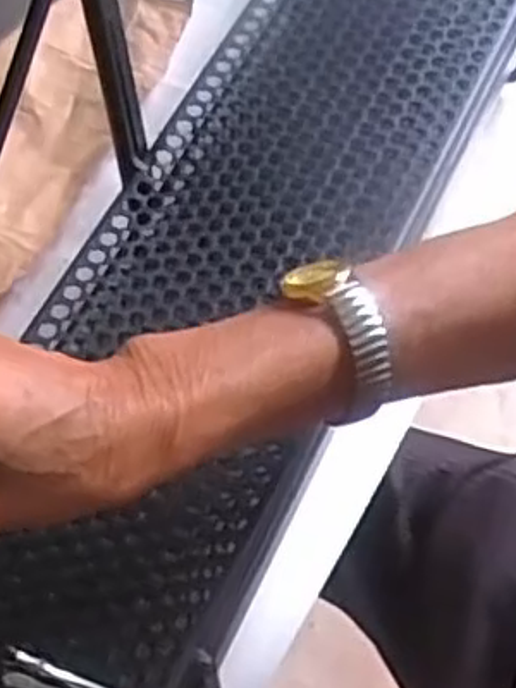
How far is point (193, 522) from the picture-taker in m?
0.427

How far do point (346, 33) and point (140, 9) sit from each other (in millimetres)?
190

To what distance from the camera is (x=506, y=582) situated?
1.784ft

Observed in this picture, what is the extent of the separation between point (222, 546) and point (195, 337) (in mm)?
112

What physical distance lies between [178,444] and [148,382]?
0.94 inches

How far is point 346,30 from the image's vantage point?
57.6 cm

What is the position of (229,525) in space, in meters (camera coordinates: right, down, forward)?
(-0.013, 0.080, 0.430)

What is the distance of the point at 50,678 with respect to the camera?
33.8 cm

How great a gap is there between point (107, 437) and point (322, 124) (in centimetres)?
27.9

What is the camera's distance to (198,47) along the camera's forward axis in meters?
0.688

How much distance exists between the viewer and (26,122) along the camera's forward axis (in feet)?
2.168

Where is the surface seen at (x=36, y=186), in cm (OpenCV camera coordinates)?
(-14.0, -9.9, 61.7)

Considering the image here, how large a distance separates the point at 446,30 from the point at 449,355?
0.266 metres

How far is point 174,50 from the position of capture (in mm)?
676

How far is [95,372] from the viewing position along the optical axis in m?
0.330

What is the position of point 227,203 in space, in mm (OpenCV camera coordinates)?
(-16, -73, 515)

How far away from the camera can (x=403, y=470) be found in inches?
23.19
